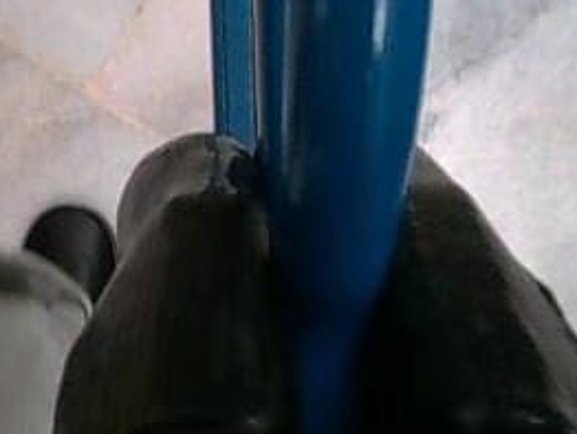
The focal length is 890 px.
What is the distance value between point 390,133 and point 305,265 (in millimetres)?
11

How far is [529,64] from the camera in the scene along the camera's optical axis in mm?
671

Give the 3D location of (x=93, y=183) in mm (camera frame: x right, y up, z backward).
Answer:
(-140, 24, -621)

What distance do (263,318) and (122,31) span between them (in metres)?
0.58

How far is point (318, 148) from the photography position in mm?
63

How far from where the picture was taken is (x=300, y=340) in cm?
6.7

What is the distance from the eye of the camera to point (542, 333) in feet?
0.21

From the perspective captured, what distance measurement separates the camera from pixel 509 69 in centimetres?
67.0

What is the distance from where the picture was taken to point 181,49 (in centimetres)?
62.1

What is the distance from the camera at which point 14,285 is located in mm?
270

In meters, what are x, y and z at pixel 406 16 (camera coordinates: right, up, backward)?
(0.008, 0.014, -0.062)

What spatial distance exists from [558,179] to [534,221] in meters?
0.04

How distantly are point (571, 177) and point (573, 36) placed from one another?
0.337ft

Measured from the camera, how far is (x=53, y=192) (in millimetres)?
618

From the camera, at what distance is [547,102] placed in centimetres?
67.6

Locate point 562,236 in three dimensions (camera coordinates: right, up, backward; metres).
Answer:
(0.200, -0.014, -0.694)
